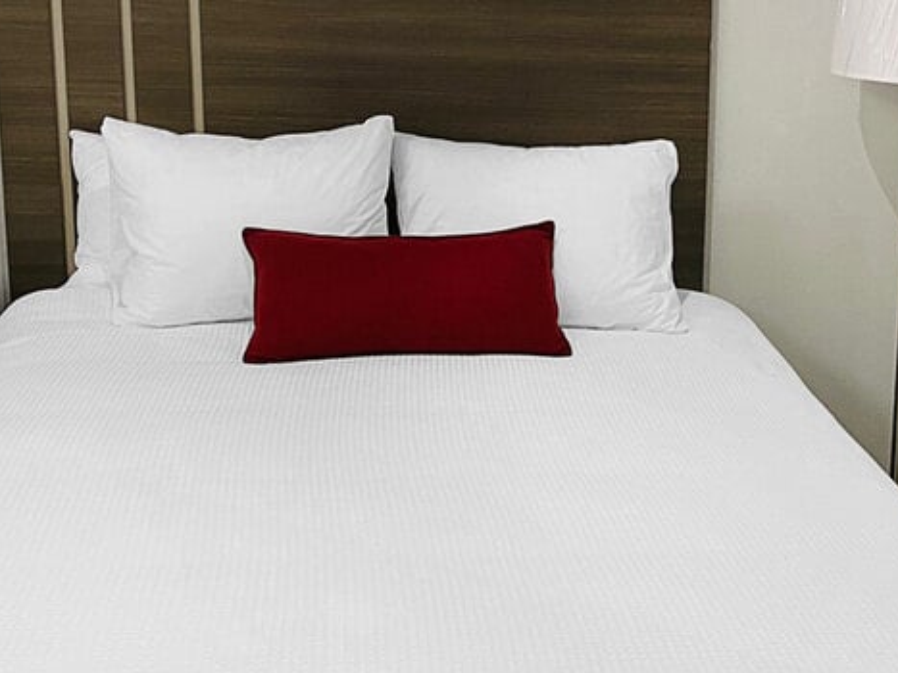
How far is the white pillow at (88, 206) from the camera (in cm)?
350.6
